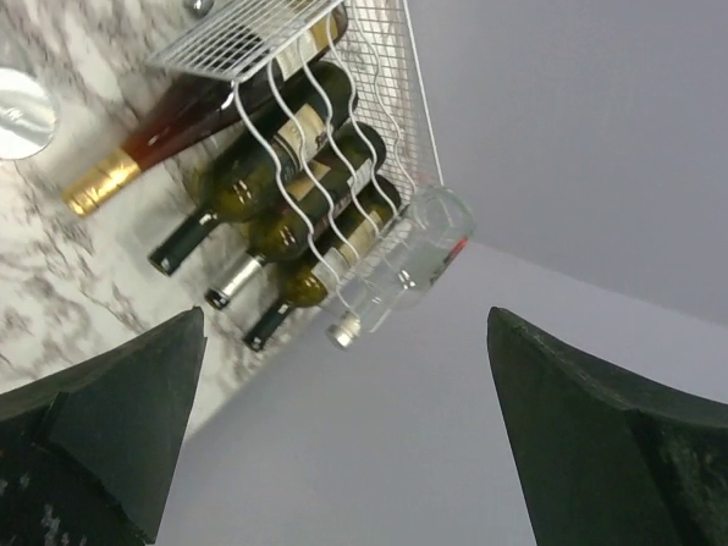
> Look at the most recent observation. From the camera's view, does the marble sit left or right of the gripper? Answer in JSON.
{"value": "left"}
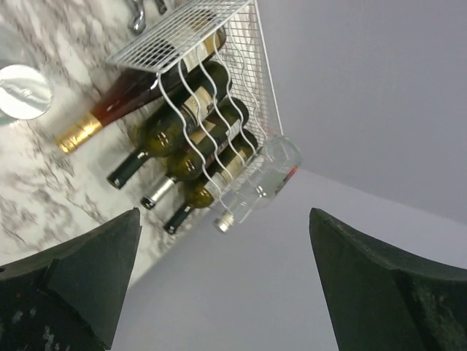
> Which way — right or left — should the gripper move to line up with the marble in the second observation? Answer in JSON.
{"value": "left"}
